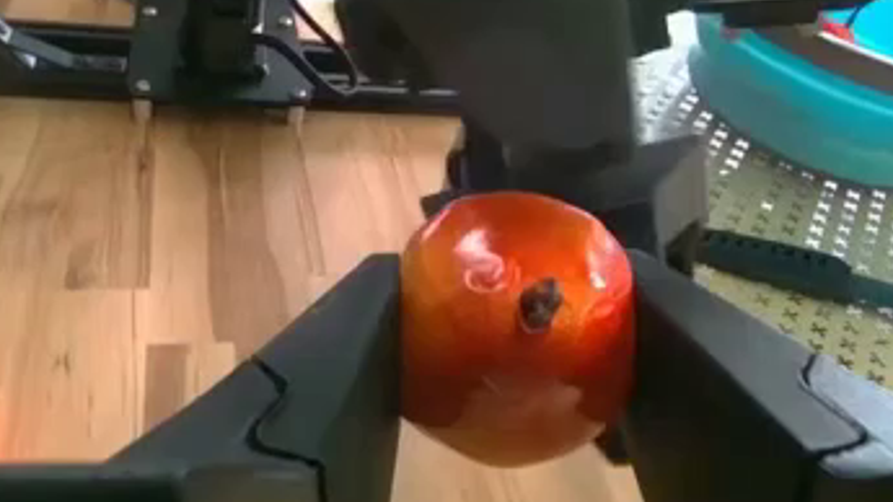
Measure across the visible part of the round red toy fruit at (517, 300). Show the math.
Real span ≈ 3.0 cm
Opposite edges: (517, 192), (517, 464)
Span in pixels = 464 - 192 = 272 px
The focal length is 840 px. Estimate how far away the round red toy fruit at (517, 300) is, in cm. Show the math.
Distance from the camera = focal length × real span / span in pixels = 840 × 3.0 / 272 = 9.3 cm
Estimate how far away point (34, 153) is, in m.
0.525
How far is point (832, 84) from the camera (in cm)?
35.5
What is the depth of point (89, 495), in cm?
3.3
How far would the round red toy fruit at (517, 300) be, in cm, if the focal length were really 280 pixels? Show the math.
Distance from the camera = focal length × real span / span in pixels = 280 × 3.0 / 272 = 3.1 cm
